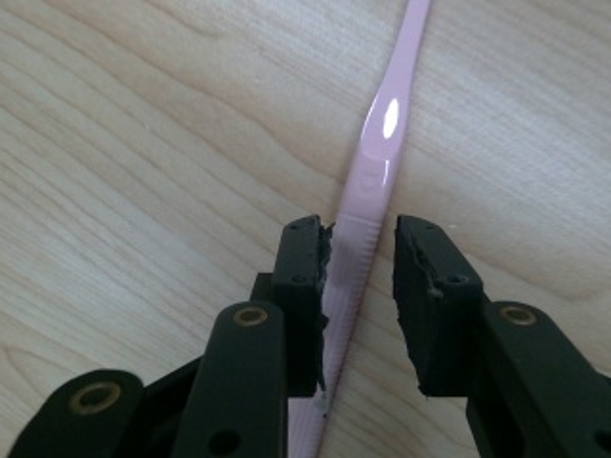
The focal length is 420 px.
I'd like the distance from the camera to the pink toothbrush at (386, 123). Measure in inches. 4.5 in
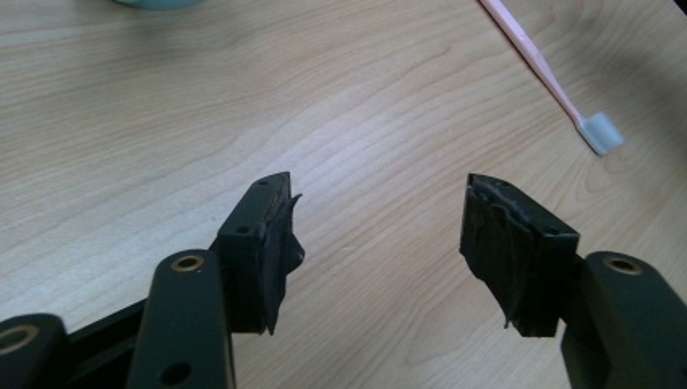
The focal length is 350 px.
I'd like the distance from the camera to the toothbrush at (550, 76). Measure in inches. 10.3 in
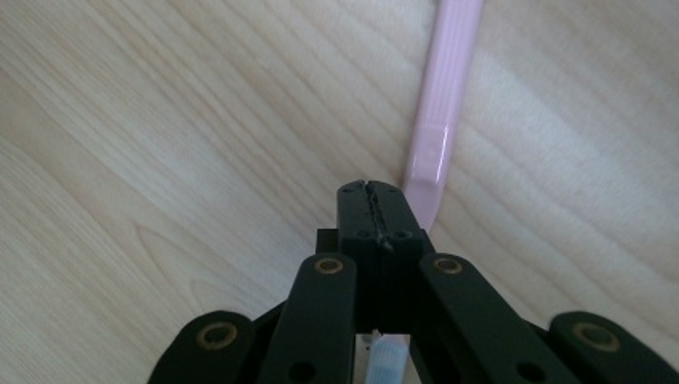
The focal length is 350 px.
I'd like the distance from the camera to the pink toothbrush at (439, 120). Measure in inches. 4.4 in
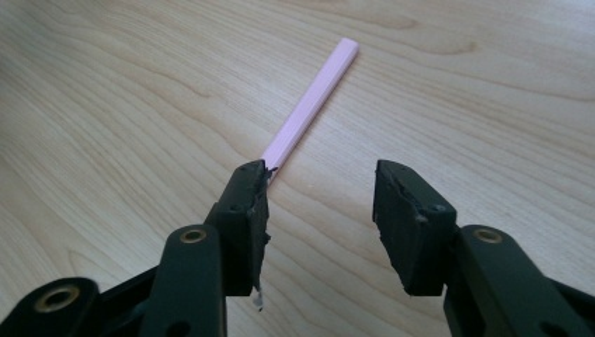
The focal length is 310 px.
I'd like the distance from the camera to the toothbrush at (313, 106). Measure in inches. 6.6 in
